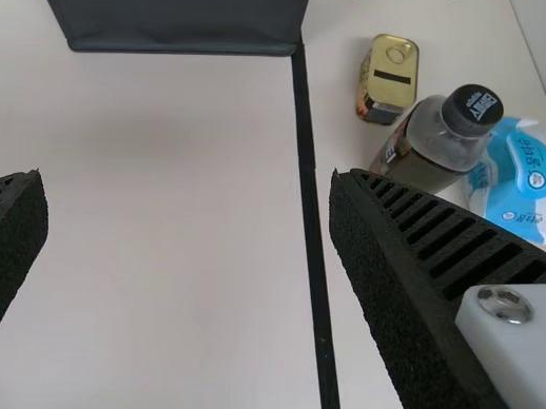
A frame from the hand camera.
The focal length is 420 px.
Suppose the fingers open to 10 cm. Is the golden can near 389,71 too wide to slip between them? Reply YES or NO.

NO

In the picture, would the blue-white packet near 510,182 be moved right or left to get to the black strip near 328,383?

left

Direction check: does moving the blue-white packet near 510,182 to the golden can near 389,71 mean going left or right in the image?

left

